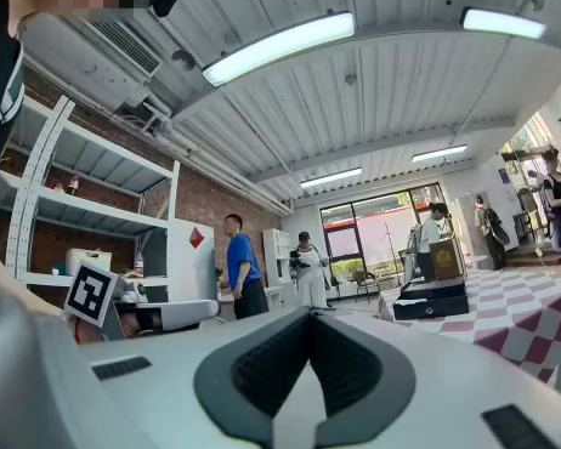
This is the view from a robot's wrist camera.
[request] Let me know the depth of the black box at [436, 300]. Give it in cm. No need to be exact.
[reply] 43 centimetres.
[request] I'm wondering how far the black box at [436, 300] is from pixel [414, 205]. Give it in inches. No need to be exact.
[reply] 190 inches.
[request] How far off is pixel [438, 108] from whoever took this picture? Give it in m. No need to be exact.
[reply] 1.94 metres.
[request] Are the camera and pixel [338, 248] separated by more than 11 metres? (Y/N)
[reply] N.
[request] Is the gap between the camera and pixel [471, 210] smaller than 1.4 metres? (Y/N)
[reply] N.
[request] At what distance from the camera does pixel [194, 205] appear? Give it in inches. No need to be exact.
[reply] 104 inches.
